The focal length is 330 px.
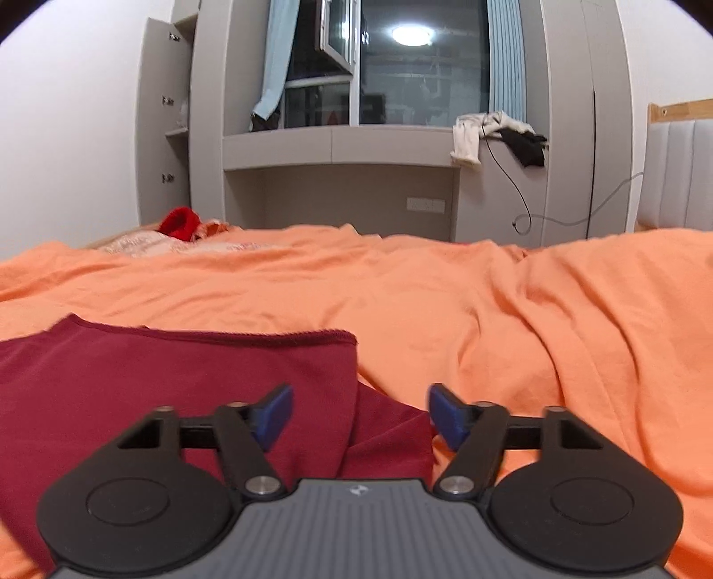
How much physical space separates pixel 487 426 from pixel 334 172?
7.388 feet

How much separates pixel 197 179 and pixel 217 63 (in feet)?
2.550

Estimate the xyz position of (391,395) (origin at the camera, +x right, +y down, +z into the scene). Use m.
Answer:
(0.022, 0.064, 0.252)

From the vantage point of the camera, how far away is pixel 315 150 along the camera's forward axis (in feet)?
5.277

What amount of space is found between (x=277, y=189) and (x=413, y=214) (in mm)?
980

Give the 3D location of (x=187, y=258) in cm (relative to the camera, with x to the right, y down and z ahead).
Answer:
(-32.6, -10.1, 55.0)

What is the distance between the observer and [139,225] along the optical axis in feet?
5.688

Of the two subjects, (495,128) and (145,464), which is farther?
(495,128)

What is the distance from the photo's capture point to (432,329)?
0.337 metres

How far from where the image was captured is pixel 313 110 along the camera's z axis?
2177 mm

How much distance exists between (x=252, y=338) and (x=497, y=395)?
0.214 metres

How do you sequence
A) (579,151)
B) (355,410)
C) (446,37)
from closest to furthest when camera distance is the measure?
(355,410)
(579,151)
(446,37)

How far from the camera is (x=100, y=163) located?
1.332 m

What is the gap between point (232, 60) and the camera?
150.5cm

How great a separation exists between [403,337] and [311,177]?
2.080 meters

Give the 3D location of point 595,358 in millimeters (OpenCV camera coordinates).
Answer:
(203, 39, 236)

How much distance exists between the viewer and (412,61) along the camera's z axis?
195.7 centimetres

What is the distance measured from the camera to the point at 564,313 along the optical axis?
30.8cm

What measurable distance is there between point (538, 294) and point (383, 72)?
95.71 inches

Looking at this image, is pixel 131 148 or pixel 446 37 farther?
pixel 446 37

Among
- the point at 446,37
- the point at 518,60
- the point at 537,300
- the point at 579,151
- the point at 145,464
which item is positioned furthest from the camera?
the point at 446,37

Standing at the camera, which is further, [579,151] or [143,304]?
[579,151]

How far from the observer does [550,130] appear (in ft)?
4.269
